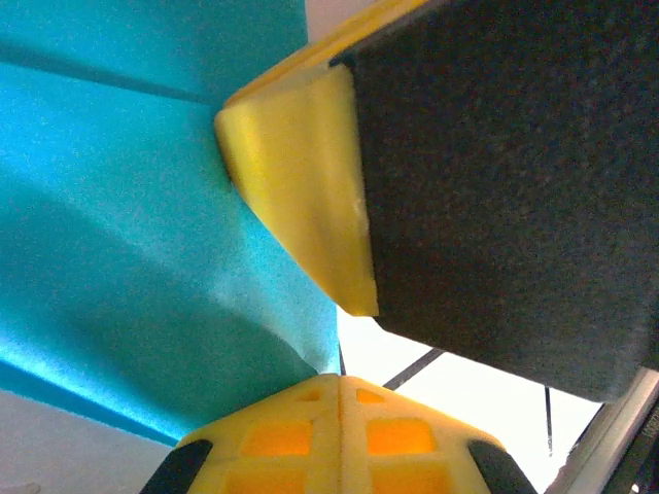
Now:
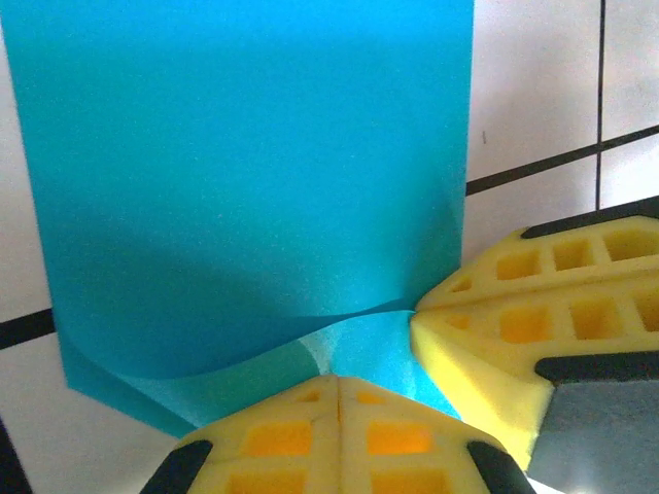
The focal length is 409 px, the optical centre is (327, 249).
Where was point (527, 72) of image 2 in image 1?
out of view
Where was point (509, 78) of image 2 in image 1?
out of view
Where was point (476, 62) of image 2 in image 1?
out of view
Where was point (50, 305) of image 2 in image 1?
out of view
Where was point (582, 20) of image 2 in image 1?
out of view
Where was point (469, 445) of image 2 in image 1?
on the gripper
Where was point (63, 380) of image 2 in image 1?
out of view
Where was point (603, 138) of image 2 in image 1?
out of view
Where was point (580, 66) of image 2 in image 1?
out of view
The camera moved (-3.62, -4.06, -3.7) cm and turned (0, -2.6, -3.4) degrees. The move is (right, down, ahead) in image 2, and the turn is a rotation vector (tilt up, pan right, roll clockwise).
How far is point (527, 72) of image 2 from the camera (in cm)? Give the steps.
Same point in image 1: out of view, so can't triangulate
Estimated depth ≈ 12.8 cm
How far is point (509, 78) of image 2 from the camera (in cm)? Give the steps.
Same point in image 1: out of view, so can't triangulate
Estimated depth ≈ 12.3 cm
